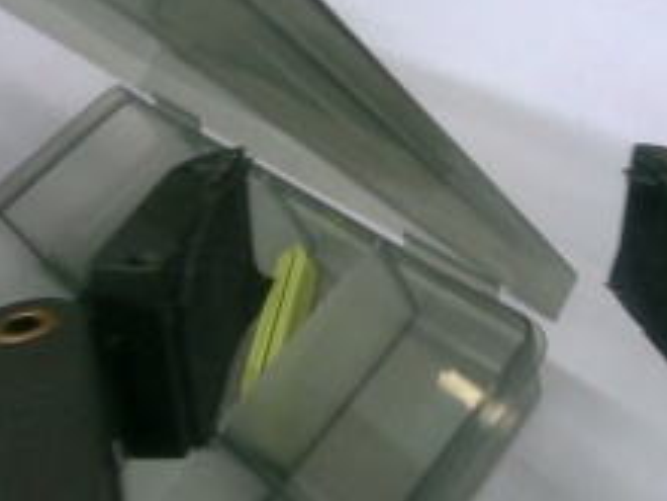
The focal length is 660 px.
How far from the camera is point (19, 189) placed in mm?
252

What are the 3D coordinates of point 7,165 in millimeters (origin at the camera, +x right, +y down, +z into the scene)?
(-158, -42, 332)

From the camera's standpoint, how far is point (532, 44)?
258 mm

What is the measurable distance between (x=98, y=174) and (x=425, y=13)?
15.7 centimetres

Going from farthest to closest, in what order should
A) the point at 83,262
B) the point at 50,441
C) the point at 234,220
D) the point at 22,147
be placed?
the point at 22,147, the point at 83,262, the point at 234,220, the point at 50,441

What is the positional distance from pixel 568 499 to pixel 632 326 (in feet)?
0.17

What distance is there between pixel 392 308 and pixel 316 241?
4.7cm

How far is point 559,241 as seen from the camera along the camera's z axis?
0.674ft

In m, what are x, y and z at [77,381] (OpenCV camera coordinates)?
(-0.025, 0.013, 0.067)

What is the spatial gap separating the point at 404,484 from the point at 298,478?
1.24 inches

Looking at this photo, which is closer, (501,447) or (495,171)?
(501,447)

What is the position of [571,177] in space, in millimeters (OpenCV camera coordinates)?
(81, -25, 217)

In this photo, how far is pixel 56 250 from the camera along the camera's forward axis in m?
0.22

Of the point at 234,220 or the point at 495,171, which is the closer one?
the point at 234,220

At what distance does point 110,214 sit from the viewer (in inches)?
9.01

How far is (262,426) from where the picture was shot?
17.4cm

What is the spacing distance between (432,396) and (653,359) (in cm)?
6.2

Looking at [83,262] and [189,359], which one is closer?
[189,359]

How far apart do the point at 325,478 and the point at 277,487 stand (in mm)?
14

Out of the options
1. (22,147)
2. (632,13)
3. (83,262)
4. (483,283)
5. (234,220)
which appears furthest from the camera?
(22,147)

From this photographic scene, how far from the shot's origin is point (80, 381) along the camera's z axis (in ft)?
0.22

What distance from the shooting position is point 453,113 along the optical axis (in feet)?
0.82

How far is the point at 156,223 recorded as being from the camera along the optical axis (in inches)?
3.39
